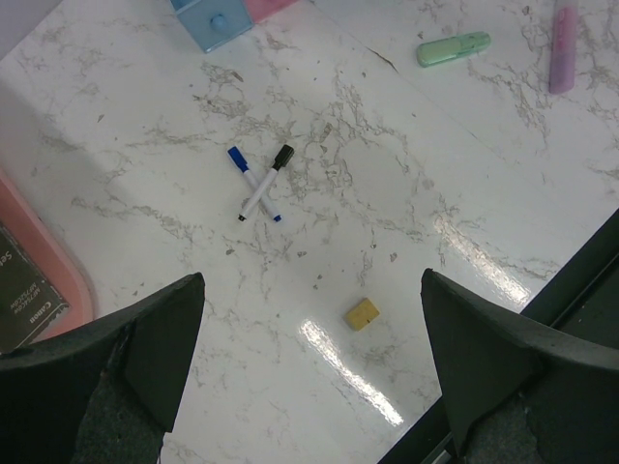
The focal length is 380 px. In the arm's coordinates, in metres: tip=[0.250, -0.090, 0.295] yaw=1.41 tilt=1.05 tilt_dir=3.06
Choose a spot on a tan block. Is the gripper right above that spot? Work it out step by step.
Tan block: at (363, 311)
Where the gripper would land: (348, 290)
Error right in the image ≈ 0.016 m
Error up in the image ≈ -0.024 m
Image right, in the arm's axes = (cos(yaw), sin(yaw)) = (cos(1.41), sin(1.41)) = (0.160, 0.987)
Image up, in the arm's axes = (-sin(yaw), cos(yaw)) = (-0.987, 0.160)
Move = error right * image right + error up * image up = 0.016 * (0.160, 0.987) + (-0.024) * (-0.987, 0.160) = (0.026, 0.012) m
Goal = tip + move = (0.250, -0.090) + (0.026, 0.012) = (0.276, -0.078) m
Length of the move = sqrt(0.026^2 + 0.012^2) = 0.029 m
Lined up (within 0.02 m)? 0.029 >= 0.02, so no
